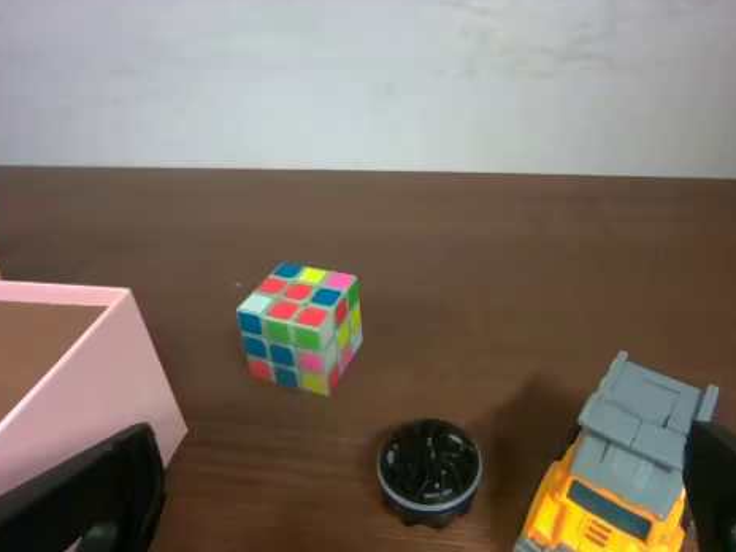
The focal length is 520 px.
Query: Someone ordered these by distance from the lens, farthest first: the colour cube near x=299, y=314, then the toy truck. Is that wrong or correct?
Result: Correct
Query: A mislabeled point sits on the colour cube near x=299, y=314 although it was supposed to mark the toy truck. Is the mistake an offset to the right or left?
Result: Left
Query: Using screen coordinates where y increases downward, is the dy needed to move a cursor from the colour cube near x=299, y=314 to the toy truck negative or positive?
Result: Positive
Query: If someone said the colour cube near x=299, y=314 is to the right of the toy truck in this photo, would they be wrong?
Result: Yes
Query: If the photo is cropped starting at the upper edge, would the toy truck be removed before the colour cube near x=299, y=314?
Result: No
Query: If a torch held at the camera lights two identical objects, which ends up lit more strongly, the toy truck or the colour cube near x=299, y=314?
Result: The toy truck
